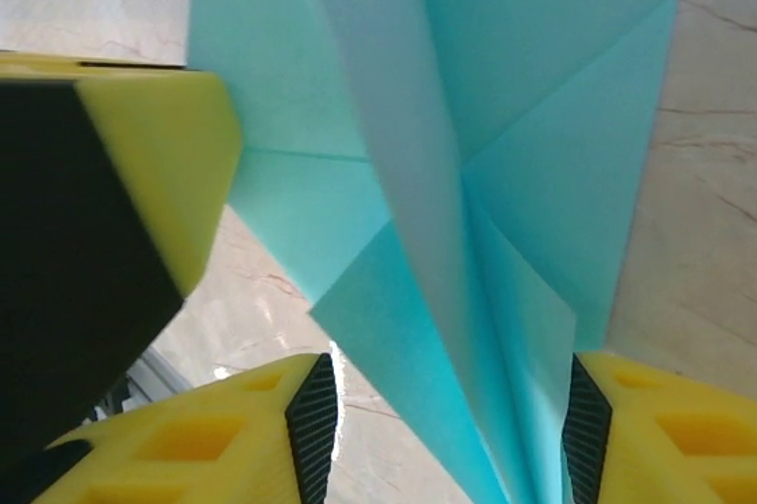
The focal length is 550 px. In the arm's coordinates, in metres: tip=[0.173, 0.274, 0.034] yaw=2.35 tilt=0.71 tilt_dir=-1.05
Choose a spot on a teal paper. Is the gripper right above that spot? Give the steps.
Teal paper: at (433, 17)
Going straight down, the gripper lands at: (523, 319)
Offset right in the picture ~ -0.022 m
Offset up in the picture ~ 0.059 m
Picture right, in the arm's axes = (cos(yaw), sin(yaw)) = (cos(2.35), sin(2.35)) = (-0.703, 0.711)
Picture up, in the arm's axes = (-sin(yaw), cos(yaw)) = (-0.711, -0.703)
Move = offset right * picture right + offset up * picture up = -0.022 * (-0.703, 0.711) + 0.059 * (-0.711, -0.703) = (-0.026, -0.057) m
Target = tip + move = (0.173, 0.274) + (-0.026, -0.057) = (0.147, 0.217) m
Length of the move = sqrt((-0.026)**2 + (-0.057)**2) = 0.063 m
Lined up (within 0.02 m)? 0.063 >= 0.02, so no
